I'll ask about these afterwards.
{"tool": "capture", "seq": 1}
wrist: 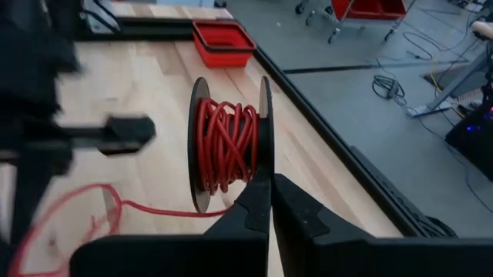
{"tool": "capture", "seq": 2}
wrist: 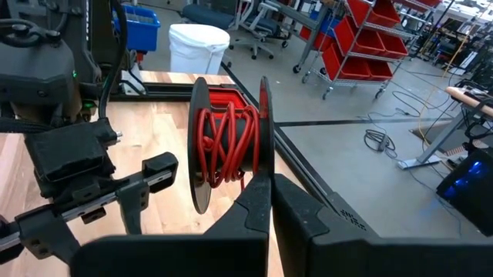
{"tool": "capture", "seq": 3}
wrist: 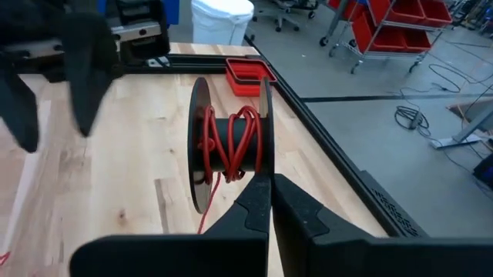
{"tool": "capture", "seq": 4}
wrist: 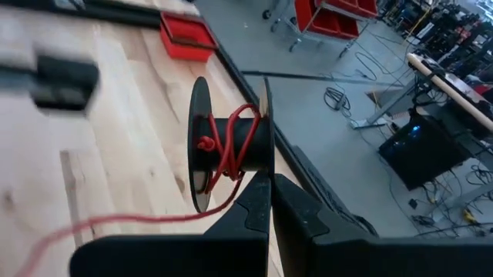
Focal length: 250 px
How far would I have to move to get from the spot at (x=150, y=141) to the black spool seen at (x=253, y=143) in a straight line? around 0.314 m
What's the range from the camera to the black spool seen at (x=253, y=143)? around 0.123 m
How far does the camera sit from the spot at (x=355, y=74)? around 3.467 m
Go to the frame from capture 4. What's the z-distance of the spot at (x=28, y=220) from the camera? around 0.263 m
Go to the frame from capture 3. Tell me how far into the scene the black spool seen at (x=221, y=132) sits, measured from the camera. around 0.125 m
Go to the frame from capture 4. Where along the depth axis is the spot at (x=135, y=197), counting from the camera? around 0.328 m
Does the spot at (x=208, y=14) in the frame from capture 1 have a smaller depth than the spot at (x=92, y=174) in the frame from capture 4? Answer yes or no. no
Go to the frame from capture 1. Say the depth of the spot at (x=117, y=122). around 0.183 m
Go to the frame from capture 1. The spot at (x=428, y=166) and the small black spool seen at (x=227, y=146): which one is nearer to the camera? the small black spool seen at (x=227, y=146)
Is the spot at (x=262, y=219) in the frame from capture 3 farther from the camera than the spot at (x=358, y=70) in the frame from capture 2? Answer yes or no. no
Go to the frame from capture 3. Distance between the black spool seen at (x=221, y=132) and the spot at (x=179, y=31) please around 2.613 m
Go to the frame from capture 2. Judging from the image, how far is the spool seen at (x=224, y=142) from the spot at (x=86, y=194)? around 0.167 m
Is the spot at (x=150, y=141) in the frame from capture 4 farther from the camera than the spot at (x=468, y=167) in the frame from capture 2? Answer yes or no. no
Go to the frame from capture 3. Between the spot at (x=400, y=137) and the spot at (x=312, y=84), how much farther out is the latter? around 0.347 m
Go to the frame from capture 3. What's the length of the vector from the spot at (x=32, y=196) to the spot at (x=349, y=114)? around 2.262 m
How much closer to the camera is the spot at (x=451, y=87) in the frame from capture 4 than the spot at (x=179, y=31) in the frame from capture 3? 0.647 m
